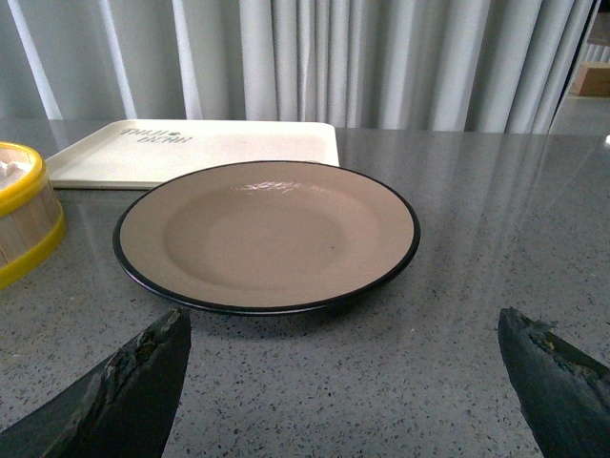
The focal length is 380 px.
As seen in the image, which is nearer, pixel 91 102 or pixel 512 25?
pixel 512 25

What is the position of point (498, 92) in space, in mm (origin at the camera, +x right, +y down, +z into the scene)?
(331, -244, 648)

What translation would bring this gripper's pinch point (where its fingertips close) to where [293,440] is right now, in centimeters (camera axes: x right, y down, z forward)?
(-1.4, 8.0, 8.7)

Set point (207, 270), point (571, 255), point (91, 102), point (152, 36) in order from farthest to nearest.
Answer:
1. point (91, 102)
2. point (152, 36)
3. point (571, 255)
4. point (207, 270)

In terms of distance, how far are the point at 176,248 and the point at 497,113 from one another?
62.0cm

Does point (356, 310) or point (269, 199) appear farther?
point (269, 199)

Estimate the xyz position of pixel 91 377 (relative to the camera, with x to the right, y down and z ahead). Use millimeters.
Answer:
(-41, 27, 72)

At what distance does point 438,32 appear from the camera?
63.1cm

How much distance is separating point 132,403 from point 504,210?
0.424 meters

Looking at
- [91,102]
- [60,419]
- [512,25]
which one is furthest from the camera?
[91,102]

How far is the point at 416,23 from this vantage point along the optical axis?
604 mm

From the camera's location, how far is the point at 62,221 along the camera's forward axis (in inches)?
14.12

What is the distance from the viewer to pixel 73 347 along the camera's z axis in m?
0.238

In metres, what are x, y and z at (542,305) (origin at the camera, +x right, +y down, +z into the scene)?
(0.174, 0.053, 0.276)

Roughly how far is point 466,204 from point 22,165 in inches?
17.66

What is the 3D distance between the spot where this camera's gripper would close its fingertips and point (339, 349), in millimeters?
147

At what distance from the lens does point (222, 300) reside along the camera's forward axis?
0.696ft

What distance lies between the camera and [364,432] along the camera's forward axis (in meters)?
0.191

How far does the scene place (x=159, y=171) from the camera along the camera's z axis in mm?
497

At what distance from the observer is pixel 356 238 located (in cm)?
30.6

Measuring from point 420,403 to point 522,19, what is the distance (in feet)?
2.045

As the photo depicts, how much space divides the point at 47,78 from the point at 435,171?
0.697 metres

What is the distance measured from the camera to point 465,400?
208mm

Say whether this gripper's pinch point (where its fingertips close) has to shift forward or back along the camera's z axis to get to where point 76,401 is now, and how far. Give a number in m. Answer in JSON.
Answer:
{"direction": "back", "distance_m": 0.035}

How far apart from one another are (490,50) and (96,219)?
0.646 m

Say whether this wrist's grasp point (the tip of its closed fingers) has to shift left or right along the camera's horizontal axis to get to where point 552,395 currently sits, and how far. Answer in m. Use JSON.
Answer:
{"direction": "right", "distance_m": 0.044}

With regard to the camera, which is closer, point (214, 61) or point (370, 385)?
point (370, 385)
